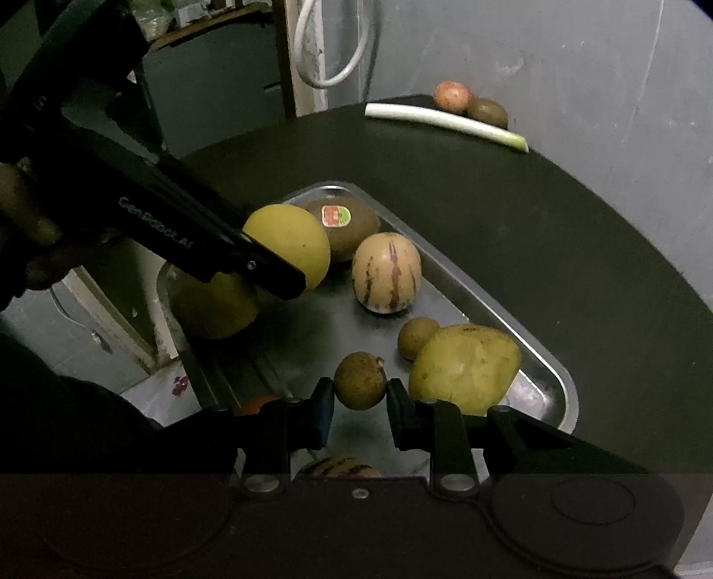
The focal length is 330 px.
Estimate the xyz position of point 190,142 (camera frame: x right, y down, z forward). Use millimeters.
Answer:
(-541, -530, 882)

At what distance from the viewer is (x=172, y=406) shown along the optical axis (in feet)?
3.05

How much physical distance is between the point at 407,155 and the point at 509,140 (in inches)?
6.28

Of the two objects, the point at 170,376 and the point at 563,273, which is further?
the point at 170,376

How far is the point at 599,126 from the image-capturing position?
0.30 meters

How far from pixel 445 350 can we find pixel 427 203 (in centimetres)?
19.5

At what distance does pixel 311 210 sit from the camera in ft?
0.77

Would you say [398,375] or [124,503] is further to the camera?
[398,375]

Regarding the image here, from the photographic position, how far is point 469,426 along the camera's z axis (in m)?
0.09

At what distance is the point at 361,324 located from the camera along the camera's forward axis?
0.771 feet

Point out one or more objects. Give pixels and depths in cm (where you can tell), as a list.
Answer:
- lemon (289, 249)
- small brown round fruit (360, 381): 13.2 cm
- white hose (301, 51): 45.3 cm

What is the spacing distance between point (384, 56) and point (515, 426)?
0.75m

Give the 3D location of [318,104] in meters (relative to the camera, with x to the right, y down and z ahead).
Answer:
(-0.096, -0.485, 0.694)

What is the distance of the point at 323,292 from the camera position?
25.2 centimetres

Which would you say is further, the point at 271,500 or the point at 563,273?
the point at 563,273

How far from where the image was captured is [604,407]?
0.19 meters

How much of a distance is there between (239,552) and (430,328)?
0.18 metres

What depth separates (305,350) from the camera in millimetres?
224
